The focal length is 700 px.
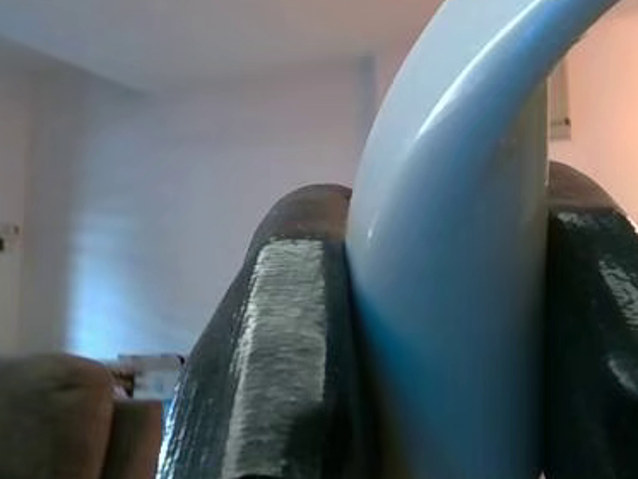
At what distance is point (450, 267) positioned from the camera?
0.206 ft

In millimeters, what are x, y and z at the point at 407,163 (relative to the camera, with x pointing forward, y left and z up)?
(62, -8, 7)

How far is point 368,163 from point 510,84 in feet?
0.058

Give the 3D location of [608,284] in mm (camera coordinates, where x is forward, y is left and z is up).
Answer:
(62, -27, -4)

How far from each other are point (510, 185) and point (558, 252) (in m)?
0.011

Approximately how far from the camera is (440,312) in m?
0.064

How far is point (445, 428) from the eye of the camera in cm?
6.9

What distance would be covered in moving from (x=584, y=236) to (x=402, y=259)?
0.75 inches

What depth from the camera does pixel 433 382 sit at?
0.221ft

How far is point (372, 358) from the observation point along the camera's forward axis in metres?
0.069

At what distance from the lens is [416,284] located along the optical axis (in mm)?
64

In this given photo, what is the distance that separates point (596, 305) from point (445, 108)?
2.2cm

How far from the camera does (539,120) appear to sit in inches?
2.41

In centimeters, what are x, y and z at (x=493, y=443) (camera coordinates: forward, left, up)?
(7.0, -1.8, -2.1)

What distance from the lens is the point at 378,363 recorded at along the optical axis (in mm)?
69

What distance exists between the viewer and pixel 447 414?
0.069 metres

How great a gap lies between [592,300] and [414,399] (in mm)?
20
